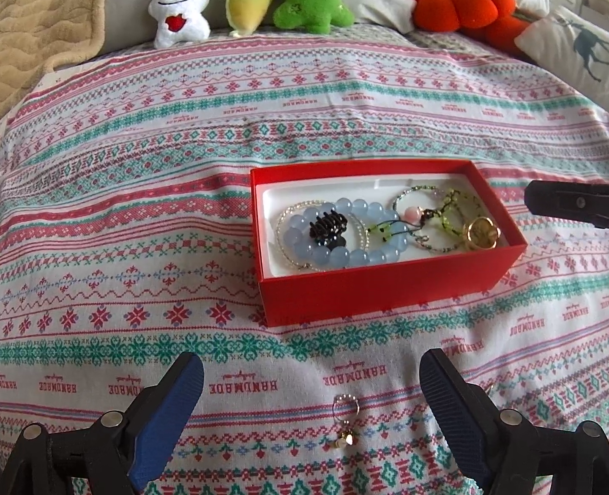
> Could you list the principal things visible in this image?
The image shows an open red box of beaded jewellery, a small beaded item with gold-coloured parts, a patterned cloth, several plush toys, and dark gripper parts.
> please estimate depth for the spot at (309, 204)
roughly 218 millimeters
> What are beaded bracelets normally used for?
Adorning the wrist
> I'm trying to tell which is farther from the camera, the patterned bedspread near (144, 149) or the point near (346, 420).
the patterned bedspread
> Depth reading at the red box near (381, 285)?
roughly 178 millimeters
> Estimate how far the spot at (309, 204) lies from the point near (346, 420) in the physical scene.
roughly 146 millimeters
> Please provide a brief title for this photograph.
Jewellery on a Patterned Bedspread
